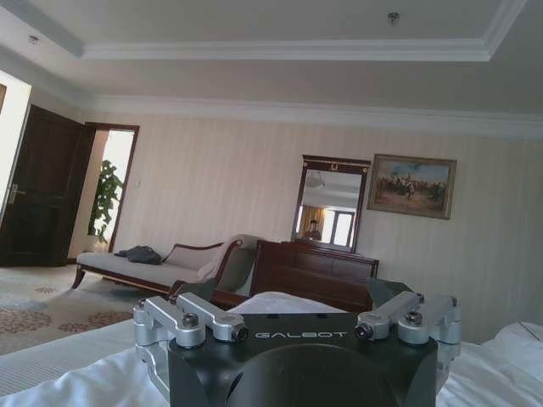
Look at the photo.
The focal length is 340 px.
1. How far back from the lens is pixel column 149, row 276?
3.26 m
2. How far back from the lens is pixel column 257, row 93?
3.74 m
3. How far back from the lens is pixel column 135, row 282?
3.29 m
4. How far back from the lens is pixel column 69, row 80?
4.28 m
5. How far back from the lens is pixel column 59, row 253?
4.38 m
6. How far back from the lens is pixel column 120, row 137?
4.72 m
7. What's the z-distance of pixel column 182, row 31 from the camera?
2.99 m
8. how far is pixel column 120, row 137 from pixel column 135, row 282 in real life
2.39 m
